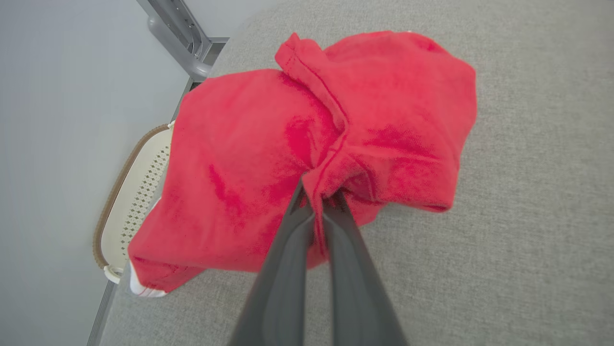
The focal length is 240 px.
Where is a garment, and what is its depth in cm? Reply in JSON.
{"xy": [355, 119], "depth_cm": 10.7}
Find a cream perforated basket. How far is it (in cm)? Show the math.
Position in the image: (131, 195)
Edges: (101, 268), (159, 126)
Apparent size = sqrt((159 - 101)**2 + (268 - 126)**2) = 153 px
Real size ~ 29.9 cm
Depth = focal length * real size / apparent size = 240 * 29.9 / 153 = 46.9 cm
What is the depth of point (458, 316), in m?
0.123
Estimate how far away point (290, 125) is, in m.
0.137
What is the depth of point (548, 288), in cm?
11.9
